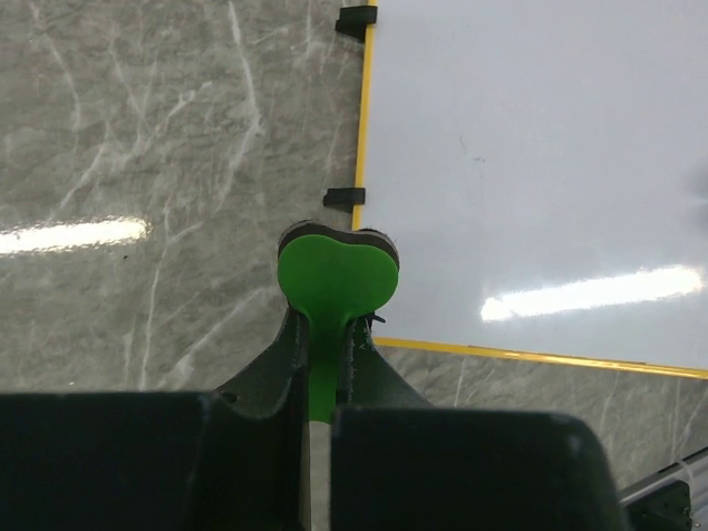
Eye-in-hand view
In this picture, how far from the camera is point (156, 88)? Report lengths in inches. about 12.5 inches
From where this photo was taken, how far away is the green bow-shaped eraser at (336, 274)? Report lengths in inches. about 5.0 inches
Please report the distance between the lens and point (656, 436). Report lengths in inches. about 21.7 inches
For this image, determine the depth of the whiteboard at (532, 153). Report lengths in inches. about 12.6 inches
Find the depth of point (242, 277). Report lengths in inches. about 13.5 inches
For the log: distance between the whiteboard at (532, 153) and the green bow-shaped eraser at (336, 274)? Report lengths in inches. about 9.8 inches
